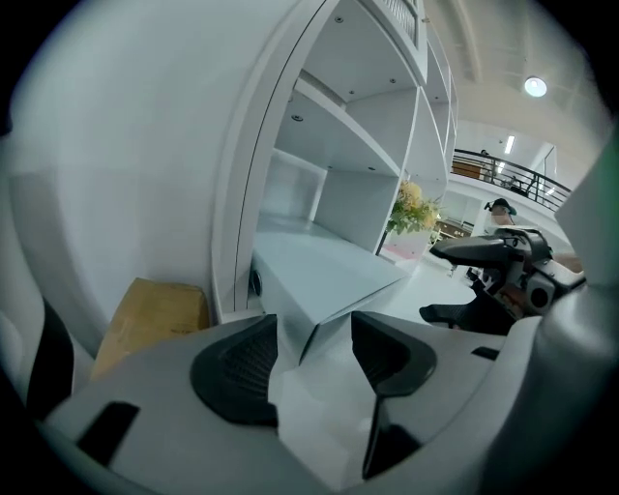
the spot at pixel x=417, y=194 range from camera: 12.7 inches
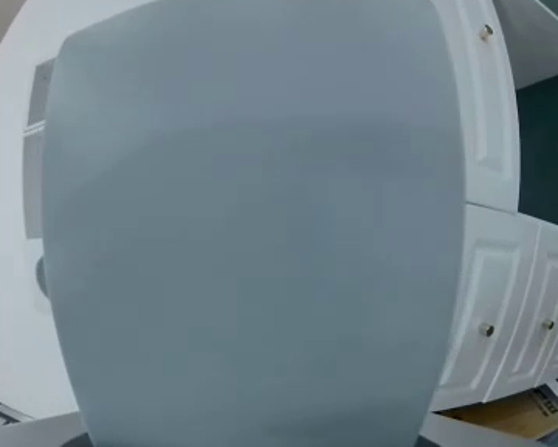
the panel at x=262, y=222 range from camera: 1.5 inches
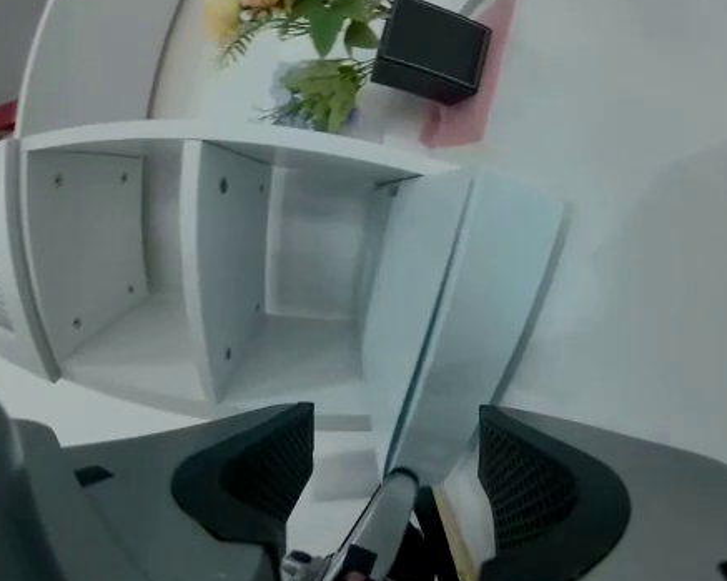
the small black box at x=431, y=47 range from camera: 7.5 inches
